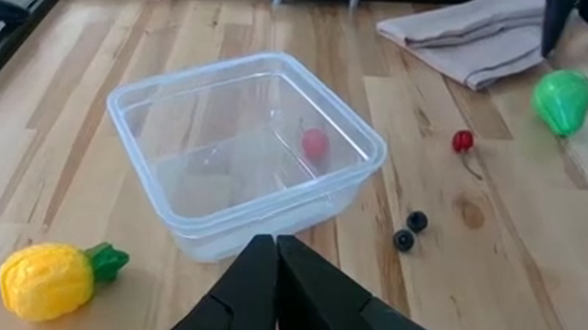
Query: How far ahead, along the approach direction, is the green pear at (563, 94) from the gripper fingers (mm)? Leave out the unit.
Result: 343
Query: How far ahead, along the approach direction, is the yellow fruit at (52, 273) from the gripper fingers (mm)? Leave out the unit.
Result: 156
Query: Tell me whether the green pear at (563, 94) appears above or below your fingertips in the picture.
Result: above
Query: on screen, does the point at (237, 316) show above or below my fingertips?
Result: below
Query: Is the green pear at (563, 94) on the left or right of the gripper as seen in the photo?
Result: right
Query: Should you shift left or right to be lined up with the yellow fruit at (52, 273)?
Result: left
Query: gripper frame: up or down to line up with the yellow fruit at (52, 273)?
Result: down
